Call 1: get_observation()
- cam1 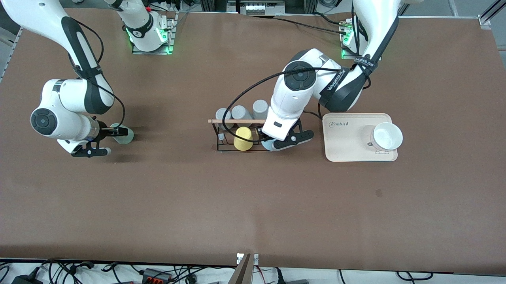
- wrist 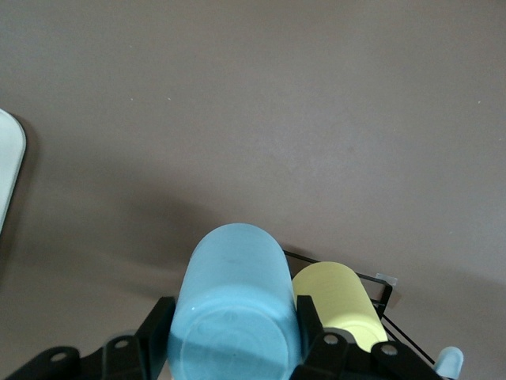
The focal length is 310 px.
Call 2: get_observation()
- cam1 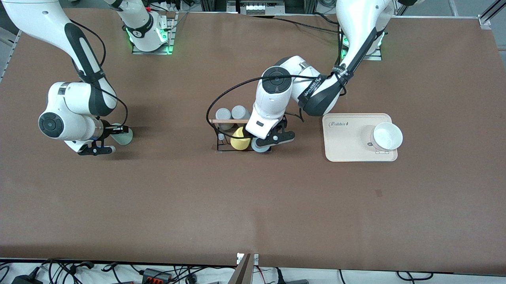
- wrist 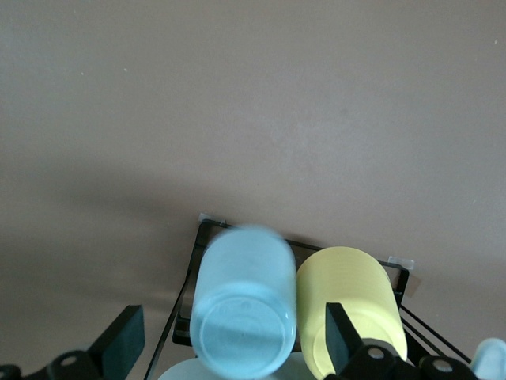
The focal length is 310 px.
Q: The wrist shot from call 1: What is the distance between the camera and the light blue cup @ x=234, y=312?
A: 12.2 cm
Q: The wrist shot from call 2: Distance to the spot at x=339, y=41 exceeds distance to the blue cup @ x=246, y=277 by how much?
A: 12.7 cm
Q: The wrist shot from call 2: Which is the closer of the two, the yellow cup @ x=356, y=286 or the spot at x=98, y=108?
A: the yellow cup @ x=356, y=286
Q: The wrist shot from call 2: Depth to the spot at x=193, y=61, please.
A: 29.6 cm
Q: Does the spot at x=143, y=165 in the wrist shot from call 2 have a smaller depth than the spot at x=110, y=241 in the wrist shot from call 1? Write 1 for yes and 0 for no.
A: 1
